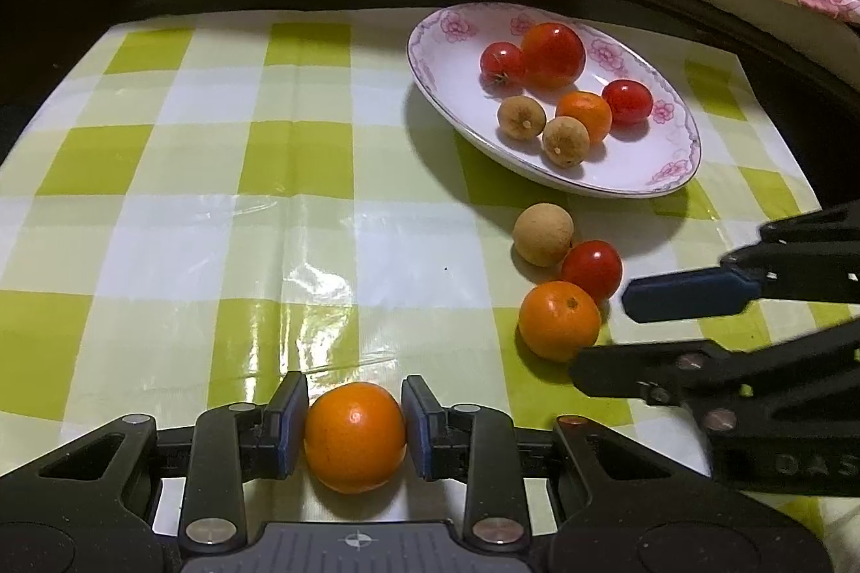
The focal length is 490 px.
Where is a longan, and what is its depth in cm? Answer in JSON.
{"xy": [542, 234], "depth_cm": 19.9}
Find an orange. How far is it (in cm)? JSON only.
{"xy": [355, 436], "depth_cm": 12.8}
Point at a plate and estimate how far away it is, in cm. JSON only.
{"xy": [678, 159], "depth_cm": 22.7}
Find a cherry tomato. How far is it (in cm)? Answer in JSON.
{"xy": [591, 269], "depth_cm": 18.8}
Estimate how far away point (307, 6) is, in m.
0.326
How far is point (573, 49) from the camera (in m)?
0.256
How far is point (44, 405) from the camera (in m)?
0.152
